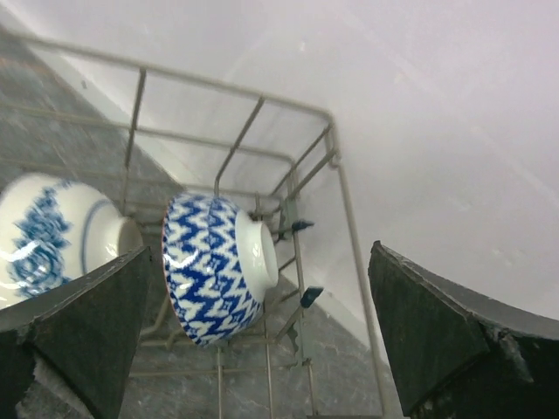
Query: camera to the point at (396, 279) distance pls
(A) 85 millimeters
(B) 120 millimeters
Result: (B)
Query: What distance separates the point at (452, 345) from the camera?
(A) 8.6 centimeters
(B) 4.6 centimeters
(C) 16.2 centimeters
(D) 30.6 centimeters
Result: (A)
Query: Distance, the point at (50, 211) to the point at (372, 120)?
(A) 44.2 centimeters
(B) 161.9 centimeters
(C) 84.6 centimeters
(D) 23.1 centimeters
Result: (D)
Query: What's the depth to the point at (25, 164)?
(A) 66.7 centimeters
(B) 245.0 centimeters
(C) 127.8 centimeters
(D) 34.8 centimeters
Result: (D)
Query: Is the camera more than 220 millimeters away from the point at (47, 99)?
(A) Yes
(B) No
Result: (A)
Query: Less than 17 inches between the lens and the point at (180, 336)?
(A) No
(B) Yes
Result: (B)
